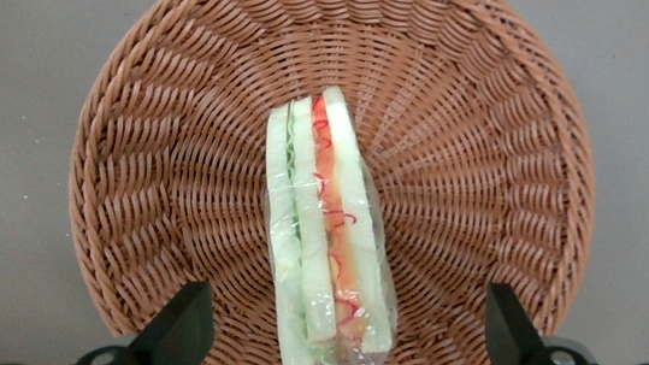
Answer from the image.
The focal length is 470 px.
The lateral move that lines the hand up with the sandwich @ column 323, row 233 is 2 centimeters to the left.
The gripper's remaining advance to be level with the basket @ column 481, row 147 is 14 centimeters.
The approach depth from the fingertips to the sandwich @ column 323, row 233 is about 6 centimeters.
The side-to-side move that centers the gripper on the basket @ column 481, row 147 is 7 centimeters to the right.
For pointing at the basket @ column 481, row 147, the required shift in the wrist image is up.
